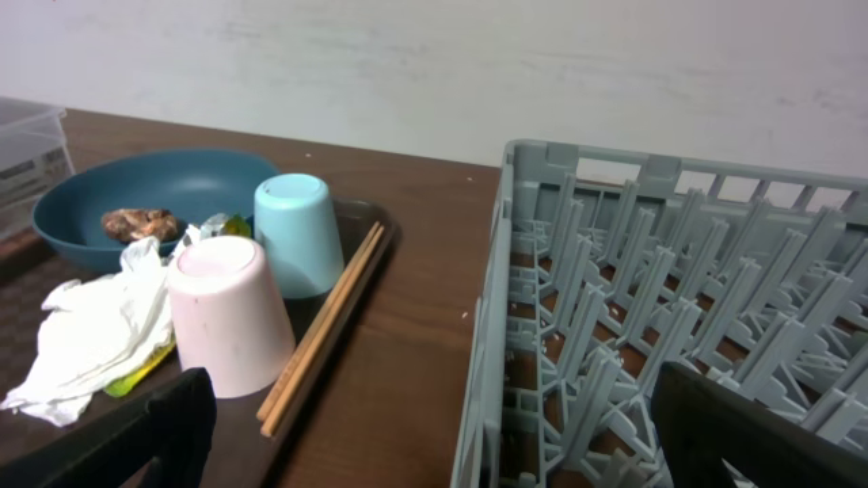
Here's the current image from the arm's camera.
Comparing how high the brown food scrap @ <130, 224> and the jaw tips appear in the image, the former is higher.
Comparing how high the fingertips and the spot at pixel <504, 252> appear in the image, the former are lower.
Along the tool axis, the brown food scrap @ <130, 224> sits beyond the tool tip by 29.2 centimeters.
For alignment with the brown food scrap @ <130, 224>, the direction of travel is left.
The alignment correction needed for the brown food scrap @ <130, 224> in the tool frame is 27.3 centimeters to the left and 7.8 centimeters down.
